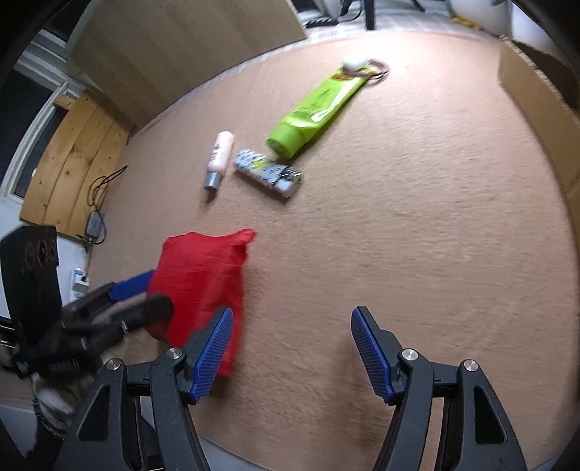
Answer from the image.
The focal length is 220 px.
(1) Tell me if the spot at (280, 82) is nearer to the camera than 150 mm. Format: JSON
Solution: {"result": false}
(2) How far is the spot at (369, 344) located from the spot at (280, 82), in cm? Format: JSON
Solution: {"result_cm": 30.3}
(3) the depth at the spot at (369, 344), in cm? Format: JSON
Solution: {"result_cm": 8.7}
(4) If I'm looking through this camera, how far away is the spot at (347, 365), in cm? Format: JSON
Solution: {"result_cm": 12.5}
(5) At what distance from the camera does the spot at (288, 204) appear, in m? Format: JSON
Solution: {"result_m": 0.174}
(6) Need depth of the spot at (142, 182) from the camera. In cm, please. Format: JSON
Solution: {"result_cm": 33.7}
